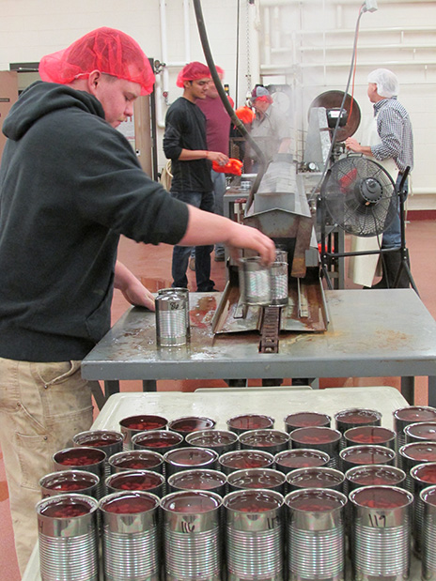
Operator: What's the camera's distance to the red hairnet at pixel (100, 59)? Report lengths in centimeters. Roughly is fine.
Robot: The depth is 270cm.
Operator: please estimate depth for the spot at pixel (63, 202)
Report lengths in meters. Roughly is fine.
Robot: About 2.54m from the camera.
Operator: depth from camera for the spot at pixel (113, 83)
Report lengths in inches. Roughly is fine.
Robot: 108in.
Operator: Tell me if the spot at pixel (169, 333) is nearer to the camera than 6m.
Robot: Yes
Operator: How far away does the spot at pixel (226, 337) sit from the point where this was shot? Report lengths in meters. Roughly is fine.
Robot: 3.05m.
